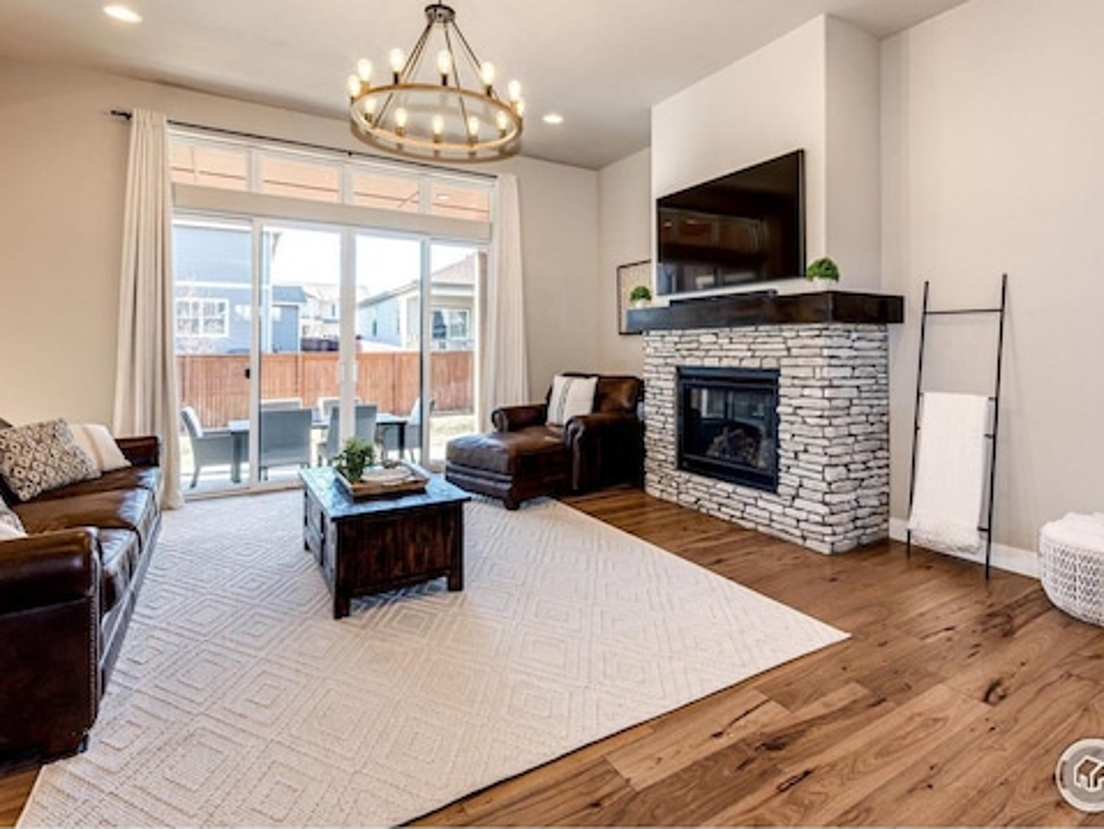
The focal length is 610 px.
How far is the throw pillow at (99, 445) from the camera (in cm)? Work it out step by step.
Edges: (68, 425), (130, 465)
Actual size: about 44.3 cm
Size in pixels = sqrt((130 - 68)^2 + (465 - 425)^2) = 74 px
Depth = focal length * actual size / size in pixels = 610 * 44.3 / 74 = 365.2 cm
